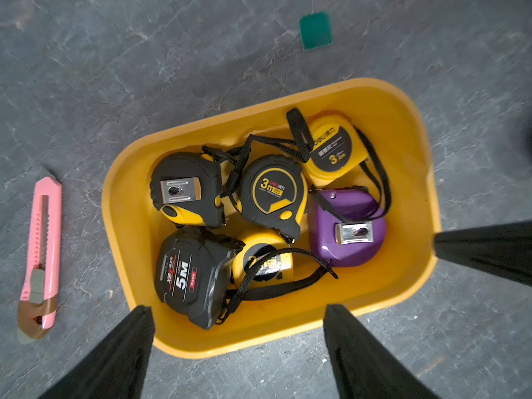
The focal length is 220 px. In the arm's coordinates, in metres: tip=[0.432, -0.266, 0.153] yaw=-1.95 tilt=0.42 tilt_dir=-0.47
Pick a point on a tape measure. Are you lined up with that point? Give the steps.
Tape measure: pixel (186, 186)
Going straight down, the gripper lands at: (229, 253)
Error right in the image ≈ -0.037 m
Error up in the image ≈ 0.052 m
Image right, in the arm's axes = (cos(yaw), sin(yaw)) = (cos(-1.95), sin(-1.95)) = (-0.370, -0.929)
Image up, in the arm's axes = (-sin(yaw), cos(yaw)) = (0.929, -0.370)
Move = error right × image right + error up × image up = -0.037 × (-0.370, -0.929) + 0.052 × (0.929, -0.370) = (0.062, 0.015) m
Goal = tip + move = (0.432, -0.266) + (0.062, 0.015) = (0.494, -0.251) m
Length of the move = √(0.062² + 0.015²) = 0.064 m
Lined up (within 0.02 m)? 0.064 ≥ 0.02, so no
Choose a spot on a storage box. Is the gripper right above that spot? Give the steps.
Storage box: pixel (372, 286)
Going straight down, the gripper lands at: (229, 253)
Error right in the image ≈ 0.126 m
Error up in the image ≈ -0.032 m
Image right, in the arm's axes = (cos(yaw), sin(yaw)) = (cos(-1.95), sin(-1.95)) = (-0.370, -0.929)
Image up, in the arm's axes = (-sin(yaw), cos(yaw)) = (0.929, -0.370)
Move = error right × image right + error up × image up = 0.126 × (-0.370, -0.929) + (-0.032) × (0.929, -0.370) = (-0.076, -0.105) m
Goal = tip + move = (0.432, -0.266) + (-0.076, -0.105) = (0.356, -0.371) m
Length of the move = √((-0.076)² + (-0.105)²) = 0.130 m
Lined up (within 0.02 m)? 0.130 ≥ 0.02, so no
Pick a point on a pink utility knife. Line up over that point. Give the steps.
Pink utility knife: pixel (37, 304)
Going straight down, the gripper lands at: (229, 253)
Error right in the image ≈ -0.185 m
Error up in the image ≈ -0.053 m
Image right, in the arm's axes = (cos(yaw), sin(yaw)) = (cos(-1.95), sin(-1.95)) = (-0.370, -0.929)
Image up, in the arm's axes = (-sin(yaw), cos(yaw)) = (0.929, -0.370)
Move = error right × image right + error up × image up = -0.185 × (-0.370, -0.929) + (-0.053) × (0.929, -0.370) = (0.019, 0.191) m
Goal = tip + move = (0.432, -0.266) + (0.019, 0.191) = (0.451, -0.075) m
Length of the move = √(0.019² + 0.191²) = 0.192 m
Already lined up (within 0.02 m)? 0.192 ≥ 0.02, so no
